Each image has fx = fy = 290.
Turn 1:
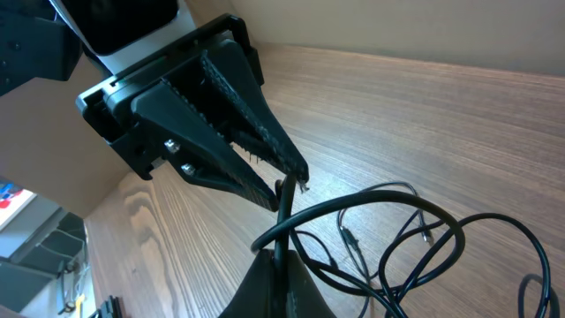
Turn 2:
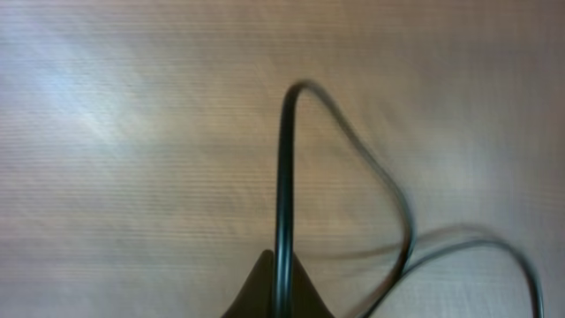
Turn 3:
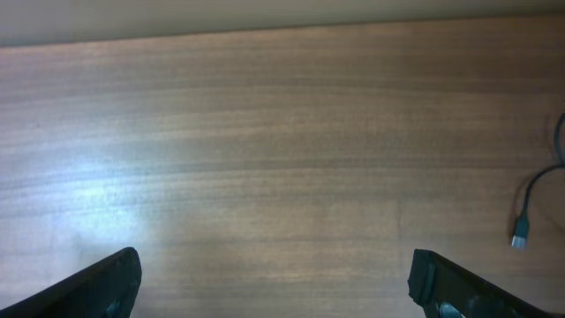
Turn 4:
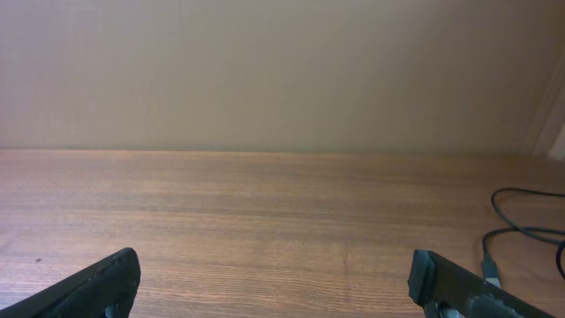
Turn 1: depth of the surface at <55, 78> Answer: 18.8 centimetres or so.
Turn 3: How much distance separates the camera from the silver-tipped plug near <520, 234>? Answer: The silver-tipped plug near <520, 234> sits about 37.8 centimetres away.
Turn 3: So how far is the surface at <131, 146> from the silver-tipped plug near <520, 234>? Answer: Close to 55.7 centimetres.
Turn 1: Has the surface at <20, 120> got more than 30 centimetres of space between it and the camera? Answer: Yes.
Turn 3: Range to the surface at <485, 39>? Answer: I'd say 45.6 centimetres.
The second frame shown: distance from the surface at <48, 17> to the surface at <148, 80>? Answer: Around 6.4 centimetres, point to point.
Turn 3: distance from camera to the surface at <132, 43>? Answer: The camera is 46.9 centimetres from the surface at <132, 43>.
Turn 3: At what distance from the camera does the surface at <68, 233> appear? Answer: It's 39.9 centimetres away.
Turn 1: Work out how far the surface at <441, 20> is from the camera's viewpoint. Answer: I'd say 45.7 centimetres.
